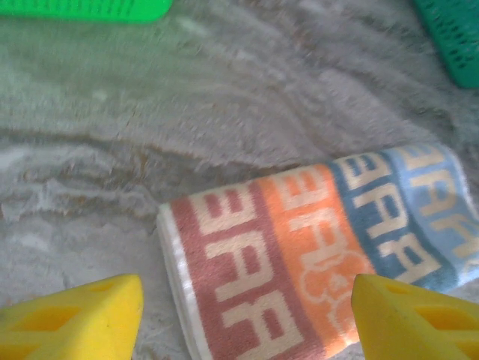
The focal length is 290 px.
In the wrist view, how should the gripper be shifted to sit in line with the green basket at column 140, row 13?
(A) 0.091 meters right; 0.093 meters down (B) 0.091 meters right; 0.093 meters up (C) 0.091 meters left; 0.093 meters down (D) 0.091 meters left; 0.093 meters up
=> D
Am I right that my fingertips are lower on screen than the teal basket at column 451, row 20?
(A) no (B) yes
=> B
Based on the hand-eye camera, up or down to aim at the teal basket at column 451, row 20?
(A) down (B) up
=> B
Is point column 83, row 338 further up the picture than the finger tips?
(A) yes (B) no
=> B
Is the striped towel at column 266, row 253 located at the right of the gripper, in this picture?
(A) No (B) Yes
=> B
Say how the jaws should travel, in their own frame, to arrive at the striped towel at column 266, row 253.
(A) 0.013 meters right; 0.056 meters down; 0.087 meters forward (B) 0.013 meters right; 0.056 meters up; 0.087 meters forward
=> A
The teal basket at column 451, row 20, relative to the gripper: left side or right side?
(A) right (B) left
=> A
